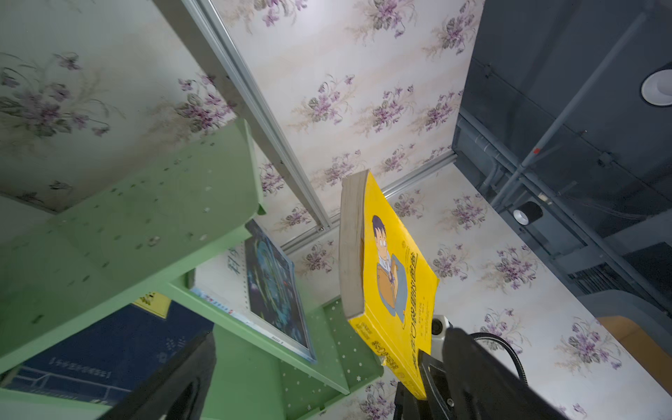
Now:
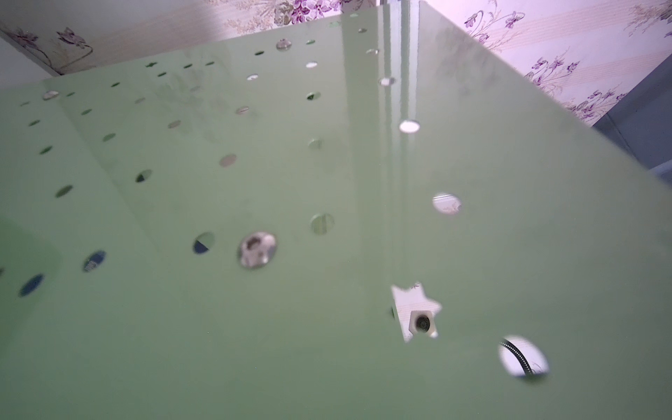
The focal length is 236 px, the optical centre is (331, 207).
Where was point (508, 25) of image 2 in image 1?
[348, 83]
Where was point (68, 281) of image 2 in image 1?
[98, 272]
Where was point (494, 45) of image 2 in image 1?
[347, 95]
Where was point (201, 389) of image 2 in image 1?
[138, 271]
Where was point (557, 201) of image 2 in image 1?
[230, 199]
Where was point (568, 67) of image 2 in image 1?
[408, 89]
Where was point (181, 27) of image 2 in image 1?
[130, 155]
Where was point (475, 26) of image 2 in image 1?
[326, 90]
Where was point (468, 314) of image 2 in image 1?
[197, 233]
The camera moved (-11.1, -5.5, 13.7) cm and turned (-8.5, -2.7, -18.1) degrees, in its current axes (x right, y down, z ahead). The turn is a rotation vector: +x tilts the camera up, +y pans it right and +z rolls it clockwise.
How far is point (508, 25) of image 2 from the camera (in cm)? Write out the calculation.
In image 1: (348, 83)
Lens distortion: small, but non-square pixels can throw off triangulation
Depth by eye ~ 35.3 cm
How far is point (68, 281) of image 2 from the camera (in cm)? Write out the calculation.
In image 1: (98, 272)
Lens distortion: small
Corrected for the turn = (98, 272) rotated by (8.5, 2.7, 18.1) degrees = (117, 165)
Parallax in y = 165 - 281 = -116 px
Pixels from centre = 165 - 207 = -42 px
Depth = (focal length * move down - pixels from centre * move ahead) / parallax = (236 * (-5.5) - (-42) * 13.7) / (-116) = (-1298 - (-575.4)) / (-116) = -722.6 / (-116) = 6.2 cm
